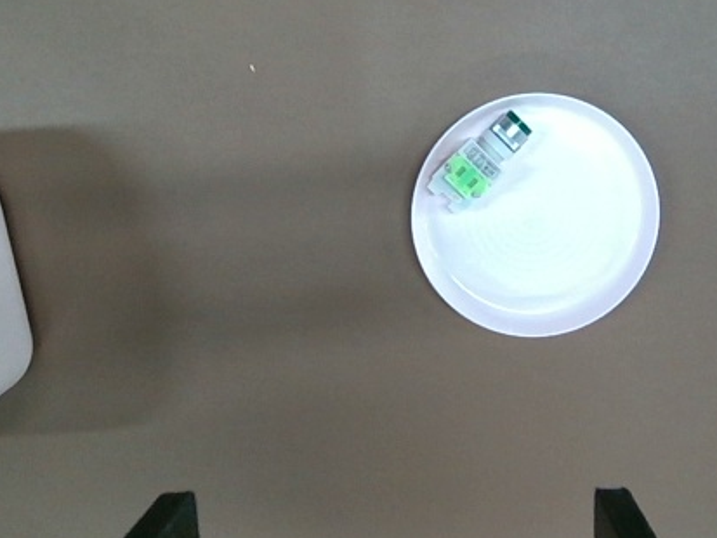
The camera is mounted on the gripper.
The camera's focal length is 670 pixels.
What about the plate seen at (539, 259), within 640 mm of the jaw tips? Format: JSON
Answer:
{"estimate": true}
